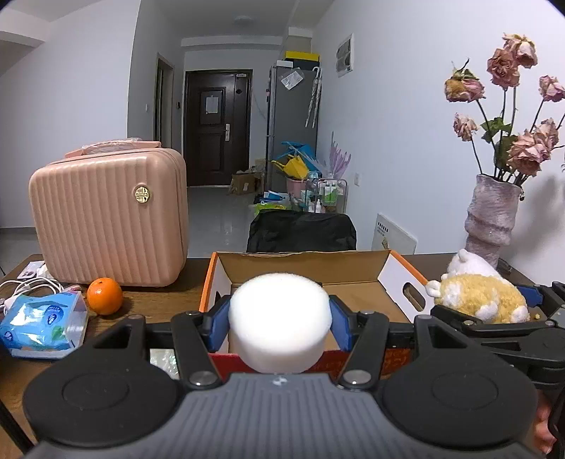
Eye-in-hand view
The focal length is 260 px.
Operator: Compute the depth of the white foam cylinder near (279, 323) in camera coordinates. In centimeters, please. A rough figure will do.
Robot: I'd estimate 12 cm.
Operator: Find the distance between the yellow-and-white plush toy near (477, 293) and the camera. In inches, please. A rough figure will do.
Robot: It's about 6 in away.
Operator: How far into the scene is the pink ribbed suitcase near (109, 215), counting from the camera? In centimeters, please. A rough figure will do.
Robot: Around 35 cm.
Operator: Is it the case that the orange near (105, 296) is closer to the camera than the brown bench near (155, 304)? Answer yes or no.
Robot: Yes
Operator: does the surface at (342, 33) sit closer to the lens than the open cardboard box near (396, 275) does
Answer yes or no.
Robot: No
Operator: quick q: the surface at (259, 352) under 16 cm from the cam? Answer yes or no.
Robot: Yes
